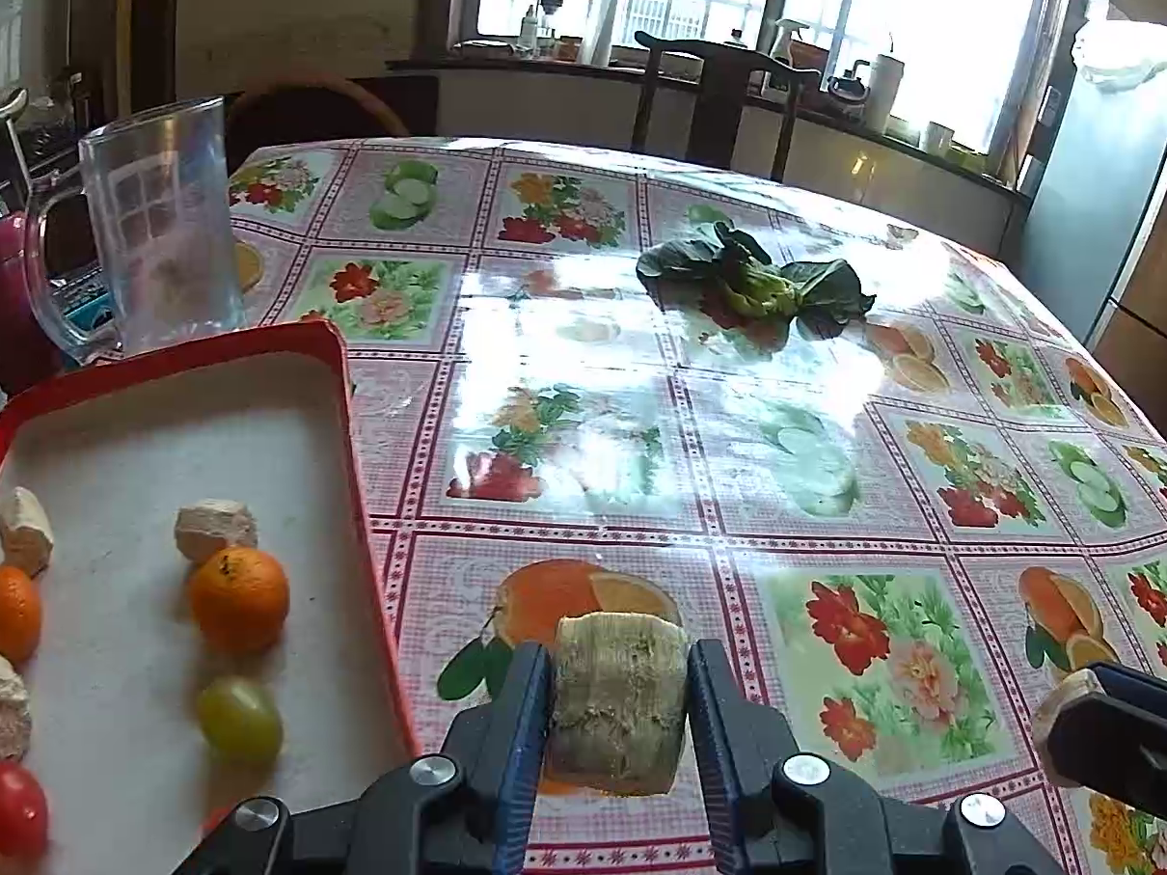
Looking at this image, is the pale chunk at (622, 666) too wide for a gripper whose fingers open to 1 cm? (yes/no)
Yes.
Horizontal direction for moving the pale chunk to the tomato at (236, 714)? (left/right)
left
